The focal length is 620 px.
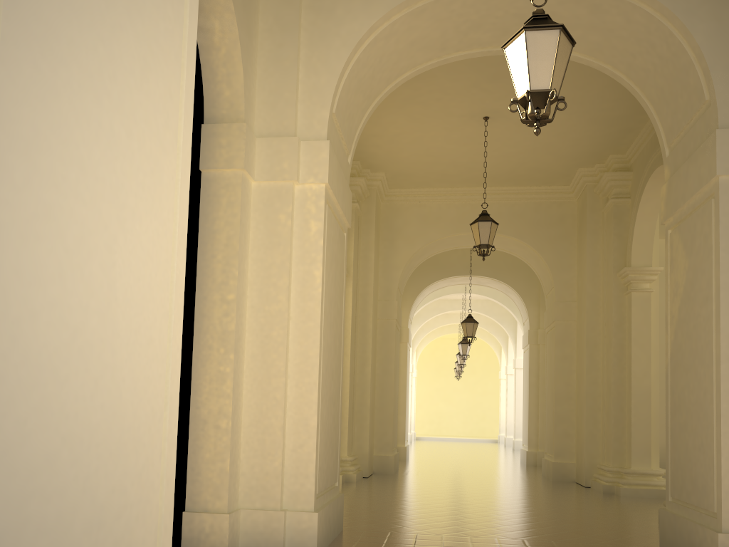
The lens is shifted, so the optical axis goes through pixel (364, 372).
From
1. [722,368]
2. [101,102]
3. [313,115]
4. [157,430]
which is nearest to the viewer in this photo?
[101,102]

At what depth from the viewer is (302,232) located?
6.07 m

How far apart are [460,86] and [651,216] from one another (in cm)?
437

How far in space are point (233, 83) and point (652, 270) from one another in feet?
28.9

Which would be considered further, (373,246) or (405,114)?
(373,246)

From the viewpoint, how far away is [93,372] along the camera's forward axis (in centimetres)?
217

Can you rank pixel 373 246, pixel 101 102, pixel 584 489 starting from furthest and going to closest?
pixel 373 246, pixel 584 489, pixel 101 102

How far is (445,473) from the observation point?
14.9 metres

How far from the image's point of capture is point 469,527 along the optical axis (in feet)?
25.2

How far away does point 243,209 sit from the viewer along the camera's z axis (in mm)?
5838

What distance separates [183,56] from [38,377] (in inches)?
70.1

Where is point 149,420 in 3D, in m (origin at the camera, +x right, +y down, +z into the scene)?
(-0.89, 0.20, 2.58)

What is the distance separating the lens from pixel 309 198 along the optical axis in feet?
20.0

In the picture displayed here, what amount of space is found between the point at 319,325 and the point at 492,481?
27.6 feet

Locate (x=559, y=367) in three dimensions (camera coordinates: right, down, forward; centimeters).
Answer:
(435, -13, 1392)

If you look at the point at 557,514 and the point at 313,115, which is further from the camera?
the point at 557,514

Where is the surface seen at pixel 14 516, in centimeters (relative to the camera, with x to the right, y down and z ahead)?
(-100, 41, 178)

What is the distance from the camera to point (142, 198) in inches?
97.7

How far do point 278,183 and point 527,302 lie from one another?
45.1ft

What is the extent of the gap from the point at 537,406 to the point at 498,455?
494cm

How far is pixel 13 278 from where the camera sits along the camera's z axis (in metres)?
1.76

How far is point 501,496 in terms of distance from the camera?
35.3 feet
